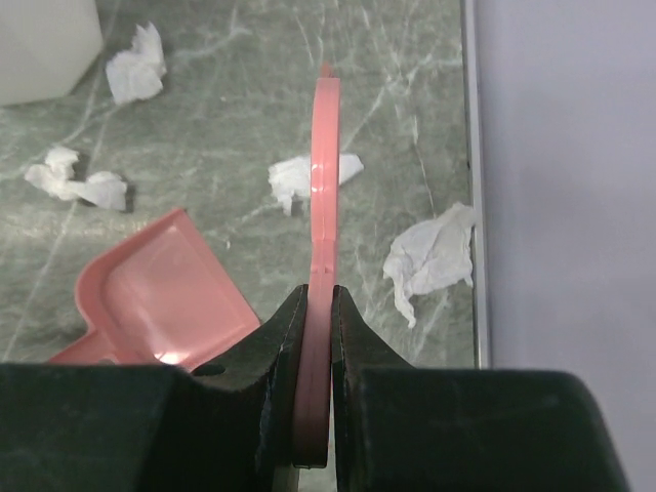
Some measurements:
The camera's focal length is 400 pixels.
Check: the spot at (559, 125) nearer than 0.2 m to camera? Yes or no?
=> No
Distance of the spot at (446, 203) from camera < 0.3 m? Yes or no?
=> No
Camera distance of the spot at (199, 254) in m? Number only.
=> 0.407
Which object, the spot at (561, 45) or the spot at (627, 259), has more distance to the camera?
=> spot at (561, 45)
